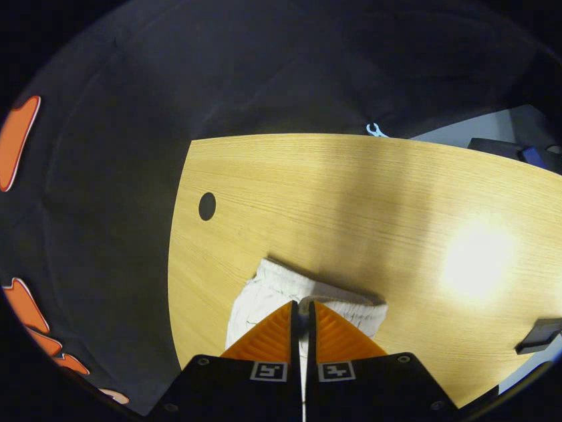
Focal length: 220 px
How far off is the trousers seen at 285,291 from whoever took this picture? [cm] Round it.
It's about 23 cm away.
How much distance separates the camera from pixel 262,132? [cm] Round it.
It's roughly 52 cm from the lens.
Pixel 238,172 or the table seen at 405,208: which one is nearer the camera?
It looks like the table seen at 405,208 is nearer.
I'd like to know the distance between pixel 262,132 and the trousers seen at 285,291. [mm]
The distance is about 447 mm.
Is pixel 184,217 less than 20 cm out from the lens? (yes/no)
no
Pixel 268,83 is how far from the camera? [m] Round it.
I'd say 0.40 m.
